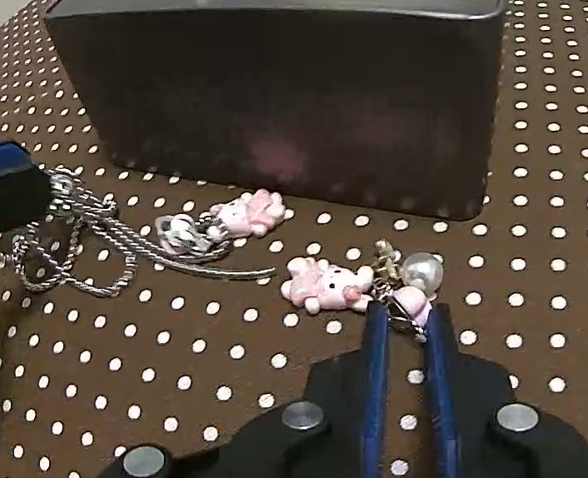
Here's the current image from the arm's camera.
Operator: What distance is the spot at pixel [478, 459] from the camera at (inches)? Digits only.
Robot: 2.8
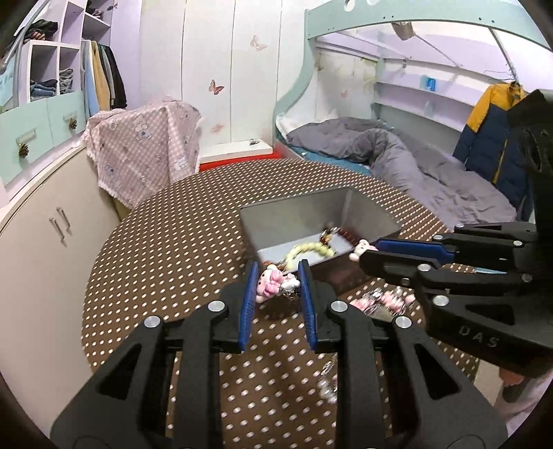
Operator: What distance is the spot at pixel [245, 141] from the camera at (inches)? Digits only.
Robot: 67.0
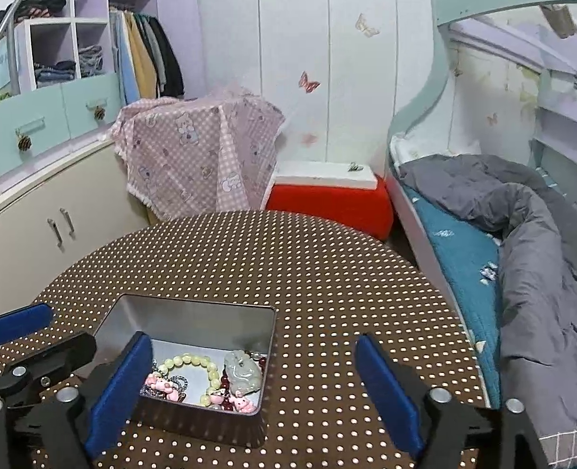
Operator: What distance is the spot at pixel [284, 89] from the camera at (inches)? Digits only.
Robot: 61.3
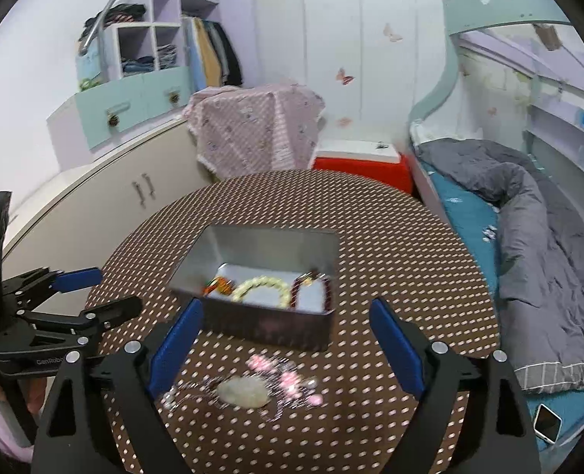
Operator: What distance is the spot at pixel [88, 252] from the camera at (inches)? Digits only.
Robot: 22.9
